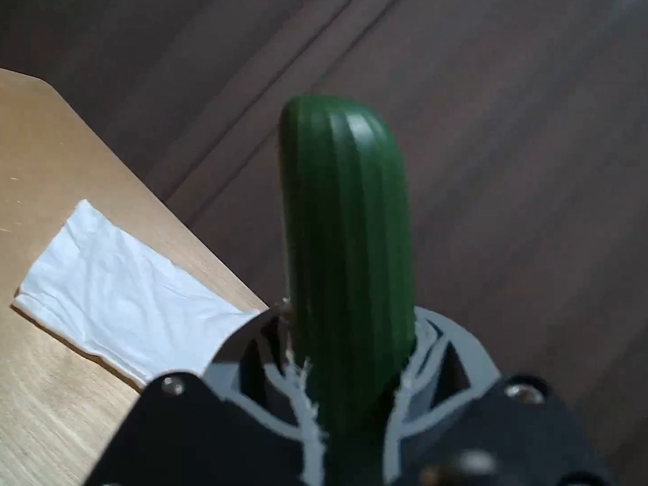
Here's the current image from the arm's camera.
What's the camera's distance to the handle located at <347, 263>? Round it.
Its depth is about 9 centimeters.
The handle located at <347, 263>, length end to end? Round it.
My estimate is 7 centimeters.
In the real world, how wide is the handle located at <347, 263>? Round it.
That'd be about 3 centimeters.
